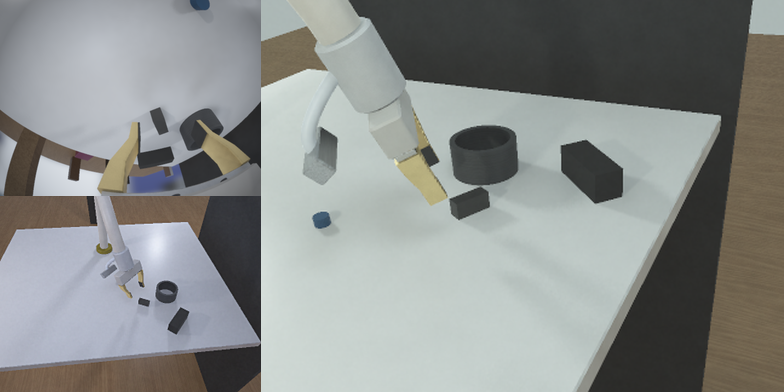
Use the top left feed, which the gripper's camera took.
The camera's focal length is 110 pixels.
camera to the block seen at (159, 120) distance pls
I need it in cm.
It's roughly 15.0 cm from the lens.
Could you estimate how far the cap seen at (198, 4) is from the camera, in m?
About 0.063 m.
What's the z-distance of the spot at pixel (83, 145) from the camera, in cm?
I'd say 22.2 cm.
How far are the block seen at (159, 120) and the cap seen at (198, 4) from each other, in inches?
~6.3 in
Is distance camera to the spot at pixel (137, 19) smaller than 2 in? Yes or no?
no
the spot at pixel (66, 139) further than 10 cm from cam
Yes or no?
yes
